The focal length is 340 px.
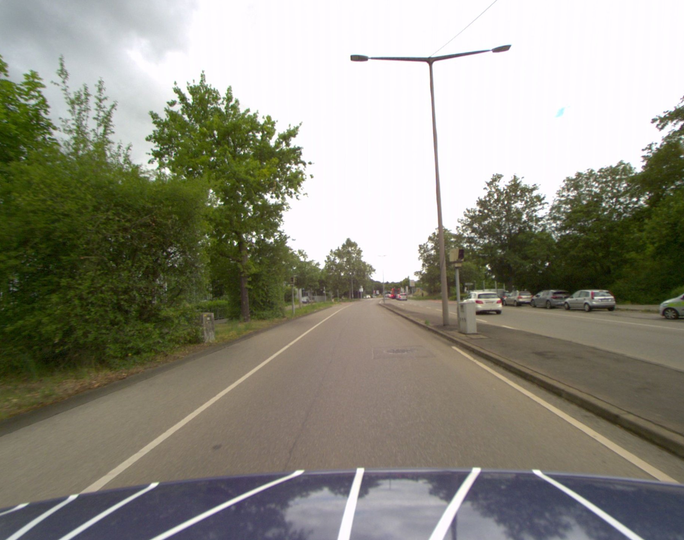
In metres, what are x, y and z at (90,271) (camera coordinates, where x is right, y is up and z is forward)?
(-4.45, -0.05, 6.39)

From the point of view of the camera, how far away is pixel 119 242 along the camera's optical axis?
8.07 m

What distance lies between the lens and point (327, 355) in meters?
9.36

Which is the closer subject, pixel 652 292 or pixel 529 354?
pixel 529 354

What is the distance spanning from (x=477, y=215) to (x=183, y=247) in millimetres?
40431

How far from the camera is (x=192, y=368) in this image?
848 centimetres

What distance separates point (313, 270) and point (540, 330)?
25847 millimetres

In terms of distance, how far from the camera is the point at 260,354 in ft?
33.6

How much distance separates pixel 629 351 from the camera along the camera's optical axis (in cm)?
848

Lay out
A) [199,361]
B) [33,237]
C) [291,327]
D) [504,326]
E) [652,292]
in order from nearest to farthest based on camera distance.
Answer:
[33,237]
[199,361]
[504,326]
[291,327]
[652,292]

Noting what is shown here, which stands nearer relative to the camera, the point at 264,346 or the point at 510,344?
the point at 510,344

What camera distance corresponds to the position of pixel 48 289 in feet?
20.5

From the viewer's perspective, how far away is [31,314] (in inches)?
285

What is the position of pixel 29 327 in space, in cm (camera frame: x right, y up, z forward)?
(-526, -100, 607)

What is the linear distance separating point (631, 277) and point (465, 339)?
103 feet

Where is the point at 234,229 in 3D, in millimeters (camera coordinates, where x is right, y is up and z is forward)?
(-5510, 2020, 18370)

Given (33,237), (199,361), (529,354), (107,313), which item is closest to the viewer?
(33,237)

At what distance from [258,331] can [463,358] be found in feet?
31.2

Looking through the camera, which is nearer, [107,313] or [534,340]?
[107,313]

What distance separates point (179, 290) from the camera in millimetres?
10450

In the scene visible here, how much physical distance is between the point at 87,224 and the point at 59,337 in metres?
2.11

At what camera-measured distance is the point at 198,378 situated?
7.47 metres

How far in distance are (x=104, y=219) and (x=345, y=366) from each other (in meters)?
5.63
